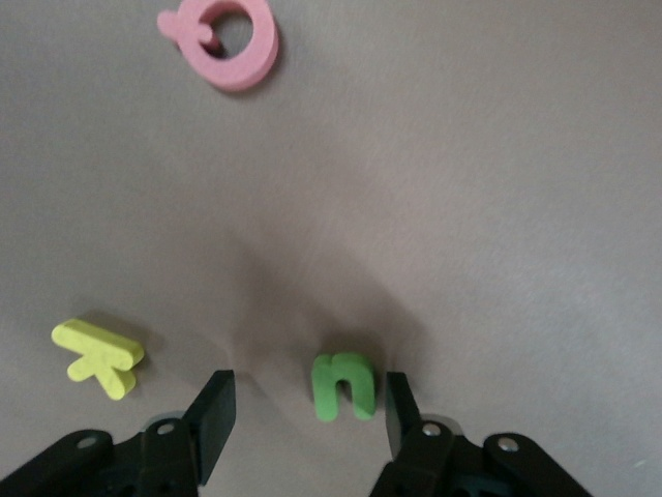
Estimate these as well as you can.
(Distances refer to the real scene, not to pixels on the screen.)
Q: Quick check: how far is the spot at 606,212 from the spot at 96,477? Roughly is fine.
A: Best guess: 17 centimeters.
Q: Tell me how far into the scene the small green foam letter at pixel 325,389 sits, measured from the camera. Roughly is fine.
A: It's about 15 centimeters away.
Q: How far apart are the yellow foam letter at pixel 98,355 and the small green foam letter at pixel 325,389 in real space, point to point? Roughly is fine.
A: About 9 centimeters apart.
Q: Please report the distance between the lens and the yellow foam letter at pixel 98,355. Roughly is fine.
A: It's roughly 15 centimeters from the lens.
